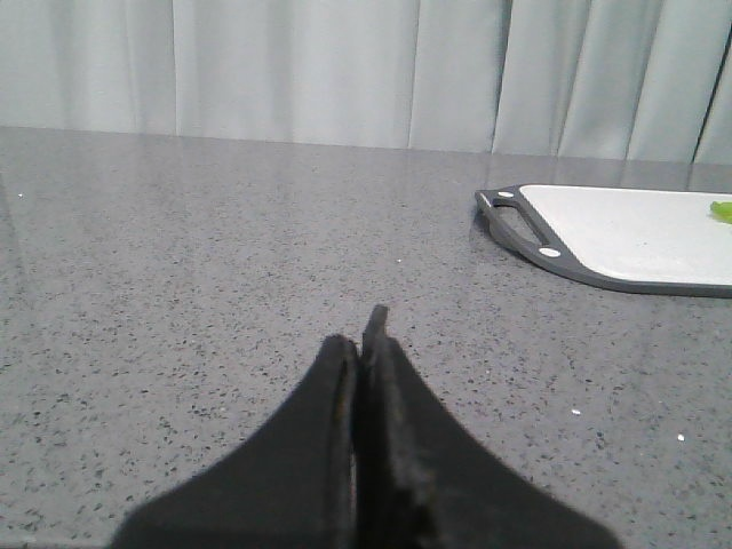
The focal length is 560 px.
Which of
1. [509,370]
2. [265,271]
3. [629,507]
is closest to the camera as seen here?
[629,507]

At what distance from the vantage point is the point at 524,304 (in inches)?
13.88

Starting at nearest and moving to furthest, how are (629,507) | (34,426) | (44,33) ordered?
(629,507) → (34,426) → (44,33)

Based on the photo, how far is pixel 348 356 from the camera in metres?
0.113

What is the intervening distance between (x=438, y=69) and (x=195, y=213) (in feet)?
1.307

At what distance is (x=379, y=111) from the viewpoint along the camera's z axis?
29.54 inches

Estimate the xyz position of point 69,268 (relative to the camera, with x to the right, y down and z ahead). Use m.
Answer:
(-0.193, 0.012, 0.366)

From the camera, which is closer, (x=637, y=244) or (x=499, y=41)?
(x=637, y=244)

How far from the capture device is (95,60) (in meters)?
0.722

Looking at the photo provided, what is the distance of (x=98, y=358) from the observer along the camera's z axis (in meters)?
0.275

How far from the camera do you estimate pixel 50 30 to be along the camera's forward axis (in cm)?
70.5

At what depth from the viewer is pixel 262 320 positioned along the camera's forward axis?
316 mm

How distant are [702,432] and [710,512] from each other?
49mm

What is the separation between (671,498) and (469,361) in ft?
0.344

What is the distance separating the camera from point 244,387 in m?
0.259

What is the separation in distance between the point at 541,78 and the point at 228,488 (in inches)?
29.72

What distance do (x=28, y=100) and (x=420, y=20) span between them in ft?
1.708

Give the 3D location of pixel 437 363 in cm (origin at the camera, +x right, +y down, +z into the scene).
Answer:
(3.6, 5.8, 28.7)

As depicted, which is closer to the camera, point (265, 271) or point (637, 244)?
point (265, 271)

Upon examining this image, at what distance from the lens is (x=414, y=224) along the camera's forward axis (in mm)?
480

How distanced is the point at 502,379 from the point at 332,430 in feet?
0.692

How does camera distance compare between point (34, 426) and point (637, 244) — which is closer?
point (34, 426)

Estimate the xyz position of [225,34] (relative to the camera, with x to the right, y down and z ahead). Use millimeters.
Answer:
(-178, -270, 711)
